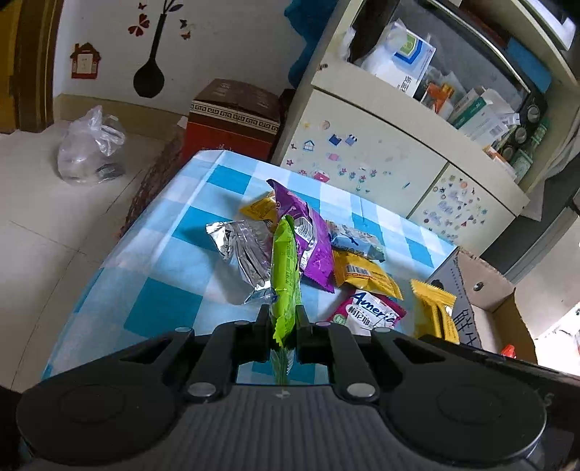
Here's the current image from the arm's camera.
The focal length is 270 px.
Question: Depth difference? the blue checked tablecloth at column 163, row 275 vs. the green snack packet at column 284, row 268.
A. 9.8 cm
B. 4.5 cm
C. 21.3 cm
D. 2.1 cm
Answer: A

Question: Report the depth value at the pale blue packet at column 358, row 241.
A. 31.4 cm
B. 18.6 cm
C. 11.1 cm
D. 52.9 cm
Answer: A

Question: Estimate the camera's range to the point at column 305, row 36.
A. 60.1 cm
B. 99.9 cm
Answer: A

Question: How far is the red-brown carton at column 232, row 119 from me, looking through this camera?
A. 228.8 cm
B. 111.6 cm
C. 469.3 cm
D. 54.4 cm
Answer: D

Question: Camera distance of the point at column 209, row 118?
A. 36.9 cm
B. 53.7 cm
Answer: B

